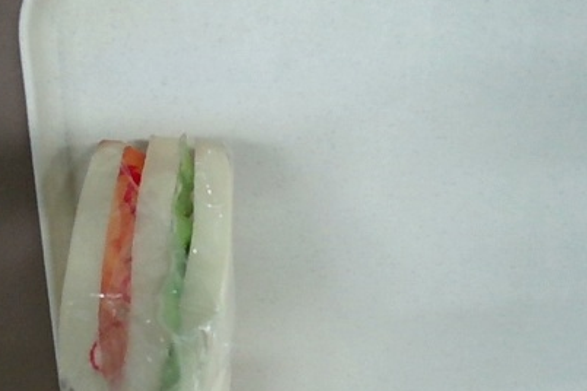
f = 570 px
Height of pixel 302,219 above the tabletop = 0.00 meters.
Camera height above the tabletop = 0.22 meters.
